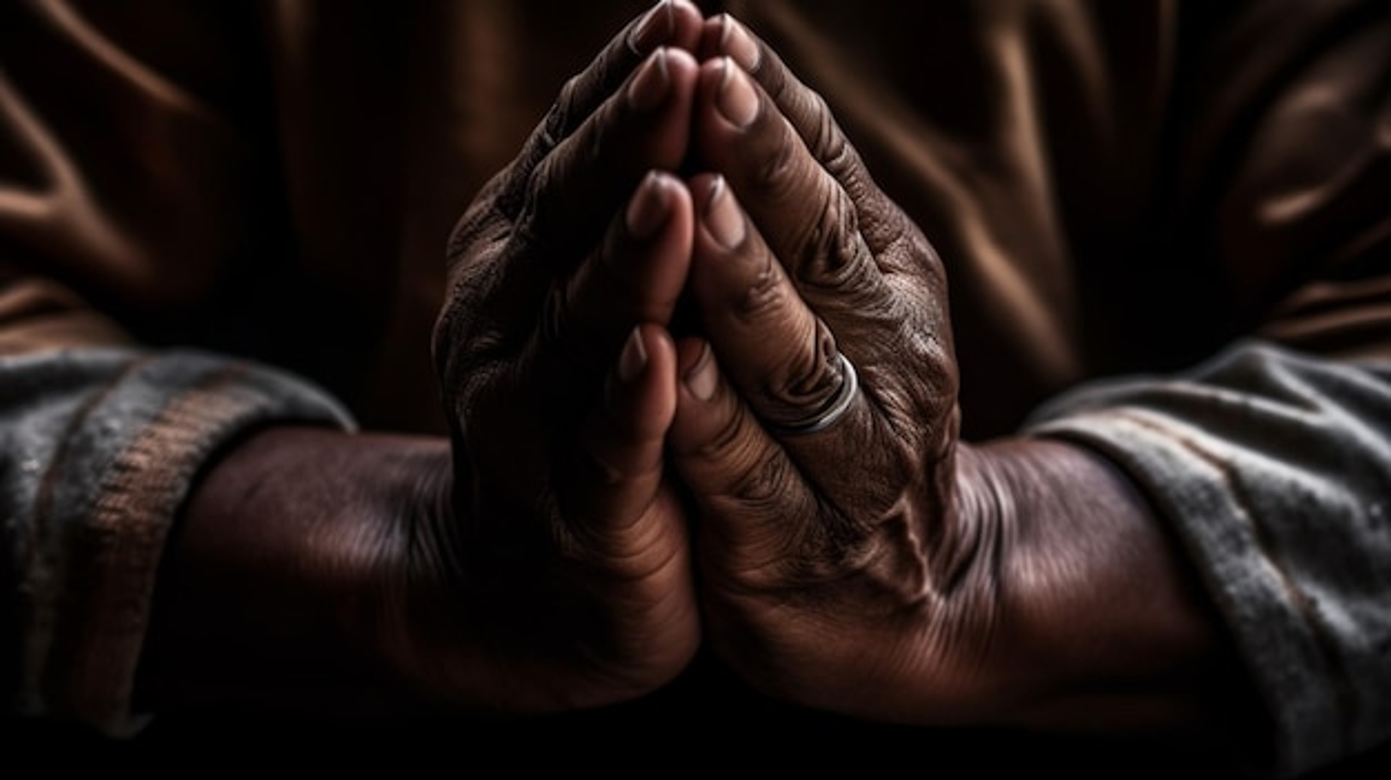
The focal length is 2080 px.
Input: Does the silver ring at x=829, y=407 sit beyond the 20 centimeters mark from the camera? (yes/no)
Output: yes
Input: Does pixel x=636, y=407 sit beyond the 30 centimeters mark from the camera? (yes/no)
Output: yes
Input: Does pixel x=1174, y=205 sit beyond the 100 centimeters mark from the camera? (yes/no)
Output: no
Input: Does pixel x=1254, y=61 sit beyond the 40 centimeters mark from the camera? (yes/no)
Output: yes
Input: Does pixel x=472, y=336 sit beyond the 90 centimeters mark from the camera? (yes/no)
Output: no
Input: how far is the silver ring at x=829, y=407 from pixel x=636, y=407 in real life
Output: My estimate is 0.049 meters.
